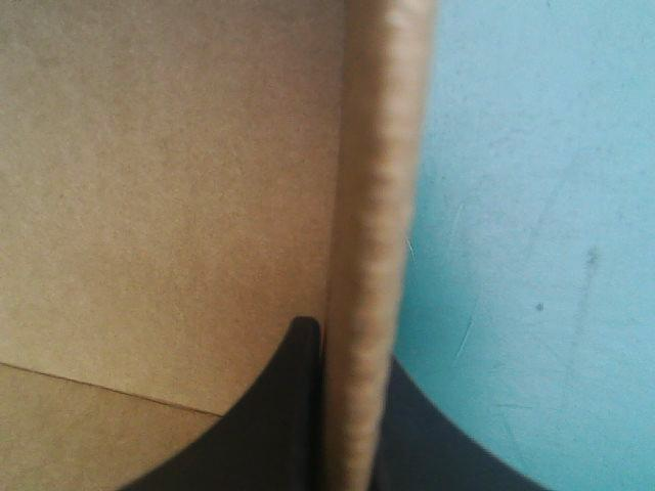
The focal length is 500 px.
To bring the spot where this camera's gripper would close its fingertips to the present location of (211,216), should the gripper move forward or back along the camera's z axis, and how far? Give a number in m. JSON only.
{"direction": "forward", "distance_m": 0.036}

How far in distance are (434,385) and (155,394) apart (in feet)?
0.51

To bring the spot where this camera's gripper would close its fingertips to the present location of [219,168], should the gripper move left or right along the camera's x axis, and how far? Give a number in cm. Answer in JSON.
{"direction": "left", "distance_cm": 3.4}

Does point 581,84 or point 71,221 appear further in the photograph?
point 581,84

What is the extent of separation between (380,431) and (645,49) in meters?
0.29

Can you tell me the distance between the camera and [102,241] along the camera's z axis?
16.5 centimetres

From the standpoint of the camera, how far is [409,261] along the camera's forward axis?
285 millimetres

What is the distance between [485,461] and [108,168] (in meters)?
0.14

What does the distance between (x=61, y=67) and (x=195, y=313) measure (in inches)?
3.37

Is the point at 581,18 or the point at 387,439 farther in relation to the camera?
the point at 581,18

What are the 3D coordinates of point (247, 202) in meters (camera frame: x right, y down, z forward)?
(-0.024, -0.006, 0.156)

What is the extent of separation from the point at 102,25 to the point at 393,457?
0.14 m

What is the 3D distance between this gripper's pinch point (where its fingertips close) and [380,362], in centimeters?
2.8

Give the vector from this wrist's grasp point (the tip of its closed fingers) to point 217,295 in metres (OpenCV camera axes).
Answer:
(-0.037, -0.008, 0.043)

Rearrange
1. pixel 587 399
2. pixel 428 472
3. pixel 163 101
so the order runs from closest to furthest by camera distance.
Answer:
pixel 428 472
pixel 163 101
pixel 587 399

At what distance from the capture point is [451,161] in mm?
287

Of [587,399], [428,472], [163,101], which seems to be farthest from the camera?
[587,399]

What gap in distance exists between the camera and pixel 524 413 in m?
0.26

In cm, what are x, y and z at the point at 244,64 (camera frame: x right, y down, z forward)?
(-2.4, -4.5, 14.5)

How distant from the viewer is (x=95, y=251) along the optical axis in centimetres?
16.6

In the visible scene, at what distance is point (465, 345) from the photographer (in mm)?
274

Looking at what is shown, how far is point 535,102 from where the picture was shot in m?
0.28

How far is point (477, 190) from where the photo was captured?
282mm

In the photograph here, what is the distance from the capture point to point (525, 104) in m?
0.28

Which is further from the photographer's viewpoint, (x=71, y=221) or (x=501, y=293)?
(x=501, y=293)

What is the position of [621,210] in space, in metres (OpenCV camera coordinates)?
(0.154, -0.006, 0.266)

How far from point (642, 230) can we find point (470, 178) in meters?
0.09
